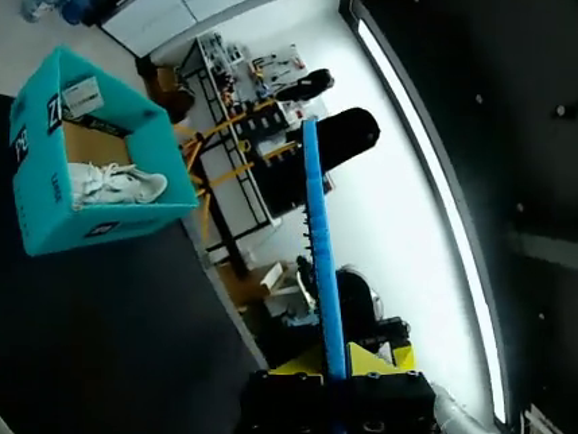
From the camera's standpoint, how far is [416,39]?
2.674 meters

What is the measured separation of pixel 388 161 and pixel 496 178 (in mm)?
1310

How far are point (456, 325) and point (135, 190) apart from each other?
3.776 m

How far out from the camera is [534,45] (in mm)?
1317

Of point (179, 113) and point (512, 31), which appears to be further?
point (179, 113)

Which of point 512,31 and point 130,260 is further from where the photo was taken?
point 512,31

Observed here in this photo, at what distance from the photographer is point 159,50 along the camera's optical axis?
8.782ft

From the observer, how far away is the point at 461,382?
2987 mm

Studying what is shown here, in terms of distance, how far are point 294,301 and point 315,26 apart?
3405 millimetres

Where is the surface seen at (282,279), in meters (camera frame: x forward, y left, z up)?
(2.946, 0.079, -0.654)

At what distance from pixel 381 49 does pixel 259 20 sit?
1494 millimetres

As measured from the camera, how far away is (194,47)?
9.379 ft

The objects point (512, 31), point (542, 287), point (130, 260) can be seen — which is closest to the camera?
point (130, 260)

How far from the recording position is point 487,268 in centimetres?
262.6

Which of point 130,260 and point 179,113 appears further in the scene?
point 179,113

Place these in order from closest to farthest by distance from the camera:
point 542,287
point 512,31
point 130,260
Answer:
point 130,260 → point 512,31 → point 542,287

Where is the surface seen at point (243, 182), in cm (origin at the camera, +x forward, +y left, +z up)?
(328.8, 54.0, 40.0)

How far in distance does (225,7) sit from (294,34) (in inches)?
41.55

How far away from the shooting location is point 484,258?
2.634 metres

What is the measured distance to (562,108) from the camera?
122.9 cm

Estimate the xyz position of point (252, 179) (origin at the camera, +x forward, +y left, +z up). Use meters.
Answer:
(2.682, 0.350, 0.351)

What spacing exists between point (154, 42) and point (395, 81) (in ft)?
9.059

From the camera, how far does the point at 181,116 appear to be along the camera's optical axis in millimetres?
3183
